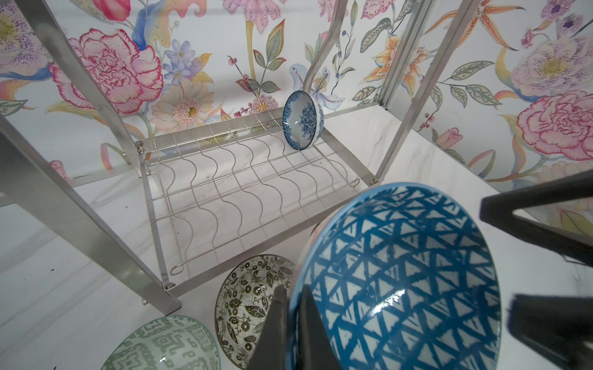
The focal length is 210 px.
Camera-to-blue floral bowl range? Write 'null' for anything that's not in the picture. Approx. 503 millimeters
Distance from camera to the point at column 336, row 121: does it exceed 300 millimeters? Yes
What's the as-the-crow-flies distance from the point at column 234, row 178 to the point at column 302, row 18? Approx. 373 millimeters
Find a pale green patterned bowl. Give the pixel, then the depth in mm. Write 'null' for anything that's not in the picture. column 167, row 346, 244 millimeters
